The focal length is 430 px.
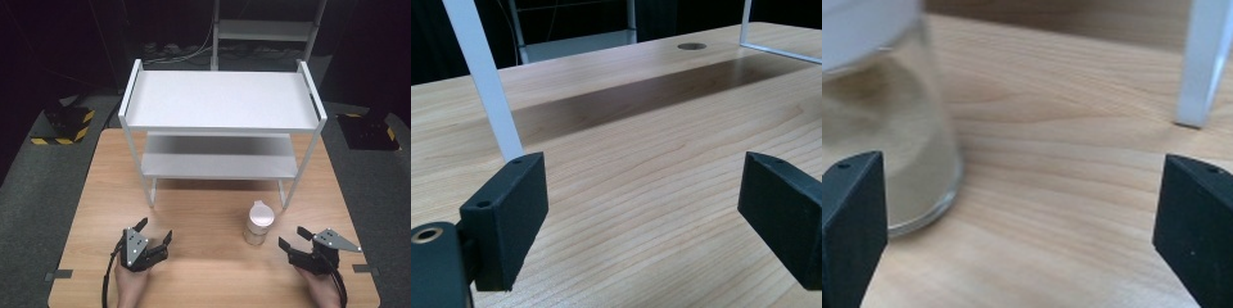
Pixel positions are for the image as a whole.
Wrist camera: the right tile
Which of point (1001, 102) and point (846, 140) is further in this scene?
point (1001, 102)

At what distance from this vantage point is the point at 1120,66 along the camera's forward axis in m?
0.242

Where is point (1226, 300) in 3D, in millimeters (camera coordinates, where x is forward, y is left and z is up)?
(81, -35, -26)

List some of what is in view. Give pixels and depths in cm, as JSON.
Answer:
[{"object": "jar", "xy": [834, 60], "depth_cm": 11.2}]

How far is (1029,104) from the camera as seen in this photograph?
224 millimetres

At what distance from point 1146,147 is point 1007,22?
0.460ft

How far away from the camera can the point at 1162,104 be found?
0.217 m

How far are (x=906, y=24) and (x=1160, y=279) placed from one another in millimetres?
118

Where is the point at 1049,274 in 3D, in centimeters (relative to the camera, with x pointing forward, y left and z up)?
(15.5, -0.7, -4.3)

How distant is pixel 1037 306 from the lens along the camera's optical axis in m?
0.147

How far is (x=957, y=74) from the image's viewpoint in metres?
0.248

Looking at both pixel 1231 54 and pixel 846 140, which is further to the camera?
pixel 1231 54

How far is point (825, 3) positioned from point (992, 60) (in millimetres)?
158

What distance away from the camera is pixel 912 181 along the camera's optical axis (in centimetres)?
15.3

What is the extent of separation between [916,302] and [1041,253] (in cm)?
4.9

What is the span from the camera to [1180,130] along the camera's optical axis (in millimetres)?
204

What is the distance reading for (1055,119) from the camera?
0.214 m

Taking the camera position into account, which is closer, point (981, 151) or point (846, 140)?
point (846, 140)
